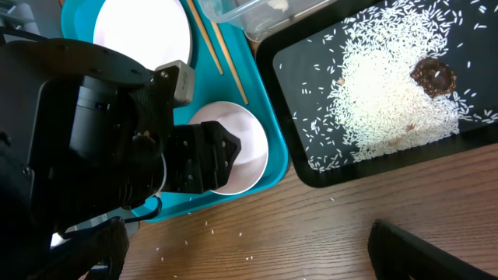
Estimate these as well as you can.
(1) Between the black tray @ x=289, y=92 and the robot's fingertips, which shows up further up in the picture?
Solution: the black tray @ x=289, y=92
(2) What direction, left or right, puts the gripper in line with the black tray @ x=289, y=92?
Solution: right
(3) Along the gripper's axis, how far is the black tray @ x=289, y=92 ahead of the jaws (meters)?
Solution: approximately 0.250 meters
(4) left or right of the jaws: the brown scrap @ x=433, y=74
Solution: right
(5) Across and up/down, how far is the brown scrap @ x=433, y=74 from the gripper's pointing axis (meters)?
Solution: right by 0.198 meters and up by 0.023 meters
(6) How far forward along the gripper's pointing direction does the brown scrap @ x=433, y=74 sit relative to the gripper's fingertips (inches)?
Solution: approximately 7.9 inches
